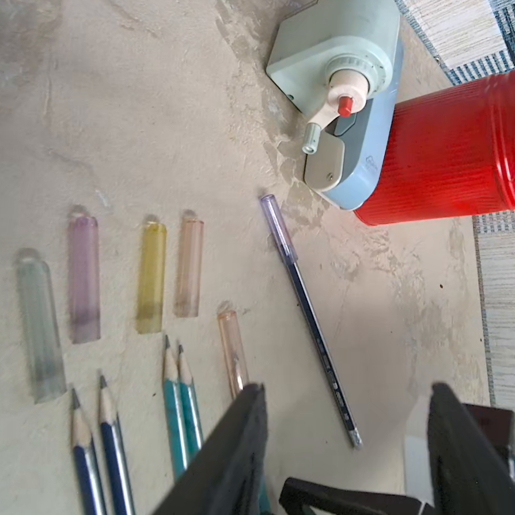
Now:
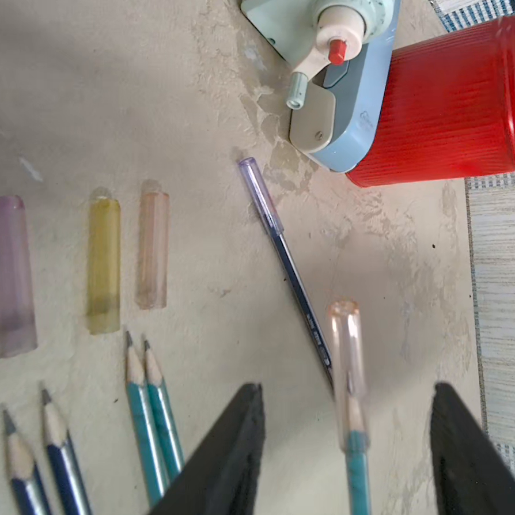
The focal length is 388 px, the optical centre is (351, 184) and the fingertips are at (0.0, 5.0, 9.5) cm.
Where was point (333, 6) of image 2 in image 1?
[342, 70]
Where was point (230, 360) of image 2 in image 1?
[248, 373]
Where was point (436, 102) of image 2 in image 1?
[434, 148]
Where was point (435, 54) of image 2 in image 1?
[431, 107]
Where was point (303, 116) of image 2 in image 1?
[316, 159]
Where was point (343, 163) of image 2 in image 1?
[351, 202]
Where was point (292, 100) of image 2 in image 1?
[307, 146]
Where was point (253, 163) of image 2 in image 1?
[273, 200]
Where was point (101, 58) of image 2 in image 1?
[157, 113]
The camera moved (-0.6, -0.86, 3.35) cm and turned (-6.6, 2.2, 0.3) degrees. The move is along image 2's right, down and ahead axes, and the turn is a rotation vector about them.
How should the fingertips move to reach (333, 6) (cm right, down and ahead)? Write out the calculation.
Same point in image 1: (342, 70)
Lens distortion: small, but non-square pixels can throw off triangulation
Depth by eye ≈ 20.6 cm
Right of the camera ≈ -0.9 cm
Down from the camera ≈ -8.9 cm
Offset = (right, down, depth) − fingertips = (-0.9, -8.9, 20.6) − (0.0, 5.0, 9.5) = (-0.9, -13.9, 11.1) cm
Between the fingers? no
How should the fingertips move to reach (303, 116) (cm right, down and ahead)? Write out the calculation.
Same point in image 1: (316, 159)
Lens distortion: small
Without the rotation = (316, 159) rotated by (6.6, -2.2, -0.3) degrees = (300, 114)
Disparity in x = 300 − 303 = -3 px, too small to triangulate
Depth by eye ≈ 25.6 cm
Right of the camera ≈ -3.2 cm
Down from the camera ≈ -4.2 cm
Offset = (right, down, depth) − fingertips = (-3.2, -4.2, 25.6) − (0.0, 5.0, 9.5) = (-3.2, -9.2, 16.1) cm
Between the fingers? no
